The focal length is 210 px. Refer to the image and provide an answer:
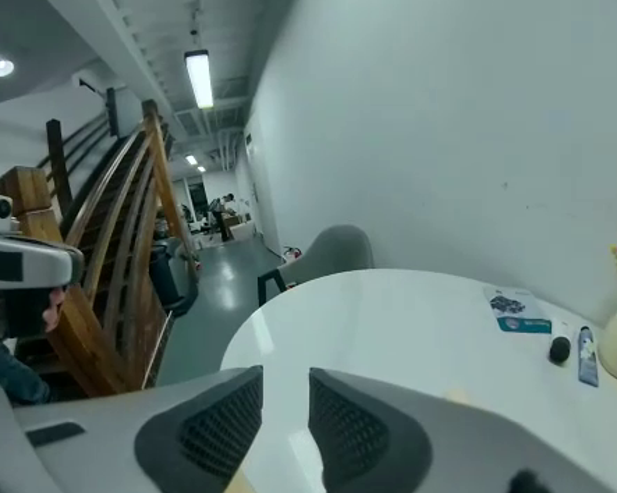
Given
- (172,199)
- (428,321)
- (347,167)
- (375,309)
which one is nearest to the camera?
(428,321)

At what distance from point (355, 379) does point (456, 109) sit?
2.082 feet

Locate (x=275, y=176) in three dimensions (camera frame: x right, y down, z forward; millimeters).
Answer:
(-343, -748, 2167)

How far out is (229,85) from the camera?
2.50 m

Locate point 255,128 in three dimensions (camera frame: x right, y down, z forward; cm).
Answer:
(-67.1, -157.4, 257.1)

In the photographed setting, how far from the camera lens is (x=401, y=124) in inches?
23.99

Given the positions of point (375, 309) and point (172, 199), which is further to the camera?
point (172, 199)

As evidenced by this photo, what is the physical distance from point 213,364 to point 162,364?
1.384 ft

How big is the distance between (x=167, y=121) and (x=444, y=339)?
3.99 meters

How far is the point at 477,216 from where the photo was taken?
45.5 centimetres

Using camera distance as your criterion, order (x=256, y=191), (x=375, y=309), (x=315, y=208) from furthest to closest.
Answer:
(x=256, y=191)
(x=315, y=208)
(x=375, y=309)

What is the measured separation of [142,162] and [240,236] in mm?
3005

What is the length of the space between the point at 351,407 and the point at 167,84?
10.934ft

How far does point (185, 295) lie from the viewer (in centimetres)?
188.2

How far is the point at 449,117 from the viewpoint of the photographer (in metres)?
0.46

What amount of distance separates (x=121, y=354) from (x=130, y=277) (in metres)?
0.57

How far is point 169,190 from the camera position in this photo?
219.2cm

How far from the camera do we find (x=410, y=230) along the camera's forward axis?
0.68 meters

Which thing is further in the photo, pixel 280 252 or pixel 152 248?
pixel 280 252

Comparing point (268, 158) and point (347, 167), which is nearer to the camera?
point (347, 167)

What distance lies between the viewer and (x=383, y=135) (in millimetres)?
696

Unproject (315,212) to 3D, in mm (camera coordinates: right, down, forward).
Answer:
(49, -230, 1419)

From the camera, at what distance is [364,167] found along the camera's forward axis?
0.85 meters
